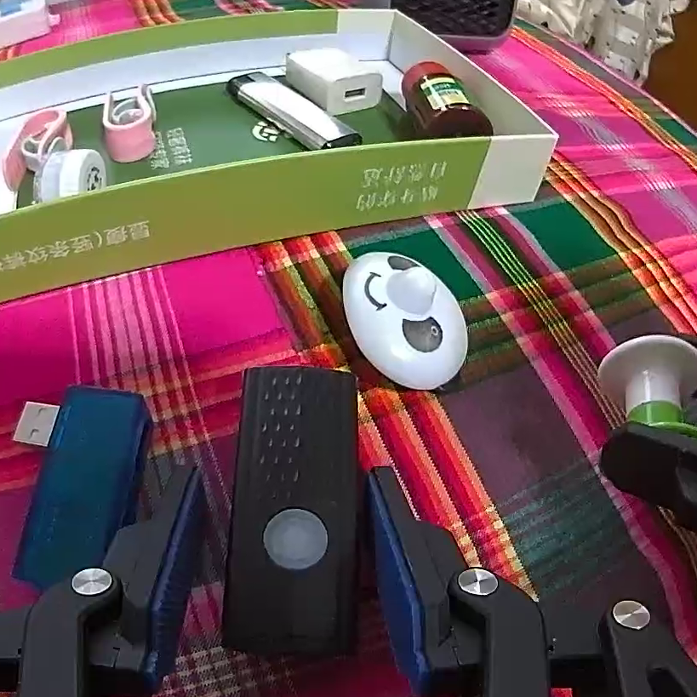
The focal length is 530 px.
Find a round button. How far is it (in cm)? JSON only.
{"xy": [296, 534], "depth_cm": 10.3}
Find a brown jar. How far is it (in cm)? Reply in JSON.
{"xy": [438, 100], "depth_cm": 19.0}
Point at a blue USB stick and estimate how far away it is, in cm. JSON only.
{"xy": [88, 481], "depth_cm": 11.0}
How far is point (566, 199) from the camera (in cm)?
20.2
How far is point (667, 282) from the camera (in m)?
0.17
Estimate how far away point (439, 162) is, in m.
0.17
